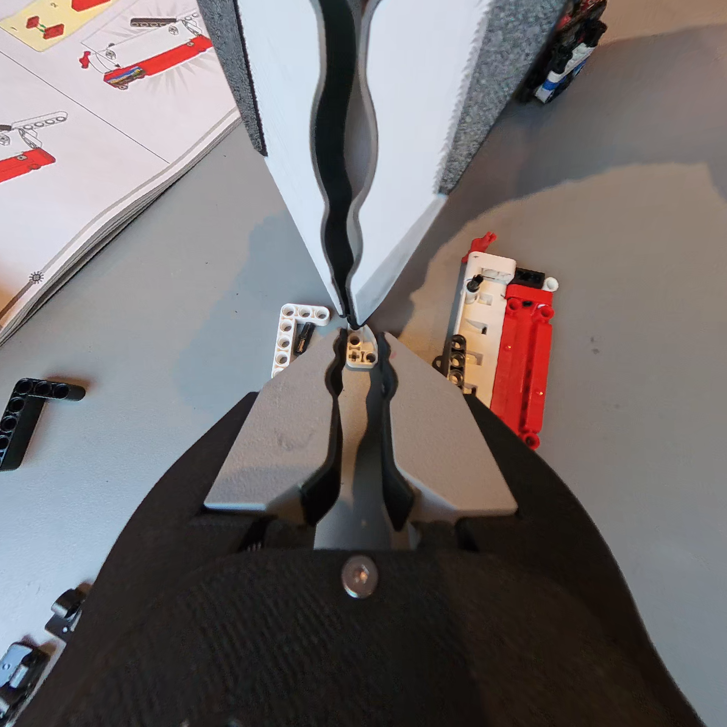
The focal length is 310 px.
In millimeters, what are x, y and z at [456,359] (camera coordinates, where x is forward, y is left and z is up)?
(136, -41, 2)

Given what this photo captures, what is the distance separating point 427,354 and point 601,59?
24.8cm

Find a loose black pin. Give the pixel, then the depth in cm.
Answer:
(304,337), 14.8 cm

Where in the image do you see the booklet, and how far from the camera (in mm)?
[98,130], 169 mm

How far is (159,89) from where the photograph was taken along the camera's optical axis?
0.18 metres

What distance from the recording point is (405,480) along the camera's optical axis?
6.9cm

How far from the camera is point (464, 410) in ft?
0.29

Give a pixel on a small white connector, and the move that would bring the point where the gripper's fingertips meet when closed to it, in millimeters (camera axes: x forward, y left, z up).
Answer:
(361, 350), offset (-3, 1, -9)

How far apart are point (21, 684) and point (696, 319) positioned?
340 mm

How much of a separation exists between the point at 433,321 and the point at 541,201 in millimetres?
102

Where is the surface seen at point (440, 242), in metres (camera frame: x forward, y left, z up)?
(0.170, -0.043, 0.068)

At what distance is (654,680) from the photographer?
4.3cm

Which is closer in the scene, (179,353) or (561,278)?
(179,353)

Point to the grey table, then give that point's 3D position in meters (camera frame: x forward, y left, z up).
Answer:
(649, 236), at (0.178, -0.167, 0.074)

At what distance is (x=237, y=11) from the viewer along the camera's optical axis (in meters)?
0.08

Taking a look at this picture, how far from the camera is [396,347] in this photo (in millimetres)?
117

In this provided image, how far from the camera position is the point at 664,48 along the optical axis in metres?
0.21

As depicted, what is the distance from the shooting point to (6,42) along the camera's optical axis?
17.9 centimetres

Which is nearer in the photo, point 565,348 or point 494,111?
point 494,111

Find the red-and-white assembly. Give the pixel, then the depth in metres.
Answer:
(507,346), 0.148 metres

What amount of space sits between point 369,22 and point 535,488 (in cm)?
10.9

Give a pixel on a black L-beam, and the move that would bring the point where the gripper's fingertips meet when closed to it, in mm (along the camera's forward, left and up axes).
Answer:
(23, 417), offset (-22, 145, -38)

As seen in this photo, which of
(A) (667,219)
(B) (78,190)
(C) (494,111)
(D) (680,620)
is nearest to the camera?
(C) (494,111)
